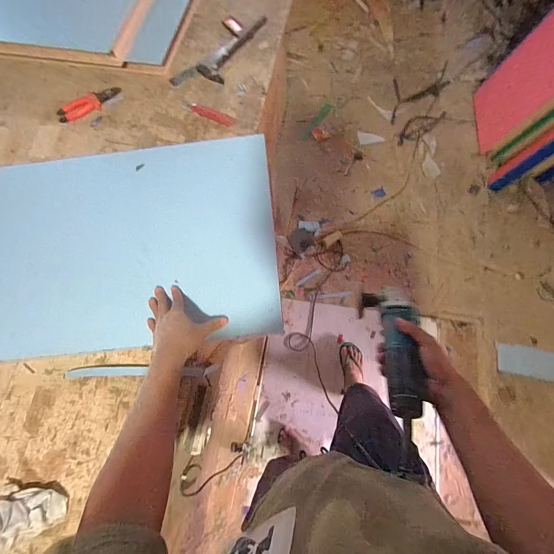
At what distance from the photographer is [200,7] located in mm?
909

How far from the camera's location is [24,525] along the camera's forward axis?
0.516 metres

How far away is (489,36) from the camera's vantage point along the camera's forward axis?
68.62 inches

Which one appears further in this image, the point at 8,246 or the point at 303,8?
the point at 303,8

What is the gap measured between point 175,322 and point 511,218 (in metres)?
1.714

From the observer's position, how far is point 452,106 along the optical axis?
1694 millimetres

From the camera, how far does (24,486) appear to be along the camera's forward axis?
1.883 ft

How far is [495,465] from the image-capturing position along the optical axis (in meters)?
0.384

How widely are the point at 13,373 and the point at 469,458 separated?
88.6 centimetres

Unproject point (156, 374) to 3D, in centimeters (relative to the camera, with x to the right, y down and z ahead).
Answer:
(-18.3, 14.9, 44.3)

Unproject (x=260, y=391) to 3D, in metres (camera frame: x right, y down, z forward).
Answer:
(-0.078, 0.527, 1.337)

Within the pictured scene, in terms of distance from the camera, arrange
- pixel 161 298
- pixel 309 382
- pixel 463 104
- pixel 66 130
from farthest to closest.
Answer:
pixel 463 104
pixel 309 382
pixel 66 130
pixel 161 298

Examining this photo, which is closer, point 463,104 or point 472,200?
point 472,200

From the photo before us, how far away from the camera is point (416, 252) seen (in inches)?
57.87

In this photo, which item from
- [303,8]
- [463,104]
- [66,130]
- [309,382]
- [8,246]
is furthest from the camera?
[303,8]

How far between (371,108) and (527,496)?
6.413 ft

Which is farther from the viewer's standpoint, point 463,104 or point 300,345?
point 463,104

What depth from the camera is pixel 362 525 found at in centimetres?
27.0

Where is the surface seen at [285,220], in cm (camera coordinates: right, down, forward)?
(4.7, -30.9, 158.5)

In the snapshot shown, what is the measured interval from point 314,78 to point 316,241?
113.8 centimetres

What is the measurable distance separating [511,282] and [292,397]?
1181 millimetres

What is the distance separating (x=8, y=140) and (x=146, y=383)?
873 millimetres

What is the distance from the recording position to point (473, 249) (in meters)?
1.450
